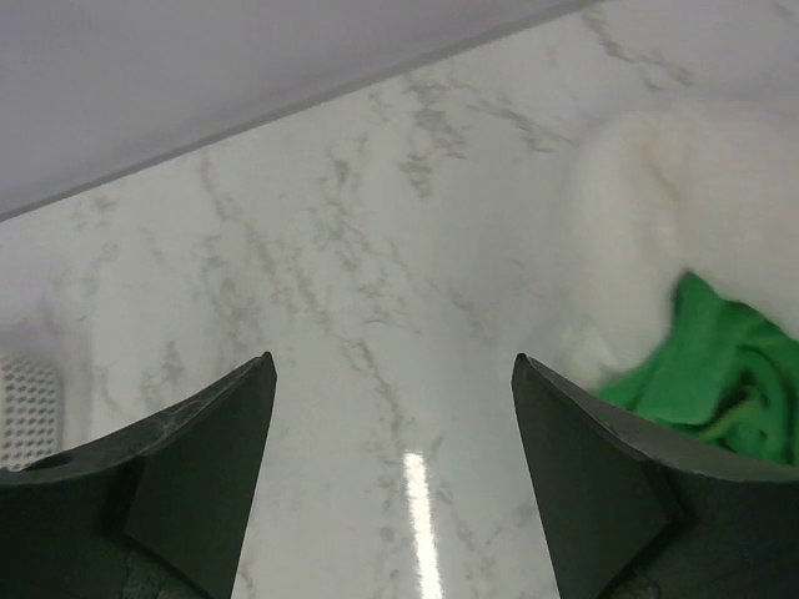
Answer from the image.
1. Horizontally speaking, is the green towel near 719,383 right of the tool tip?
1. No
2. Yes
2
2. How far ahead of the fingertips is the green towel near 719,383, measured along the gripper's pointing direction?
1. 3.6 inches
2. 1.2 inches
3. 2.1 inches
3
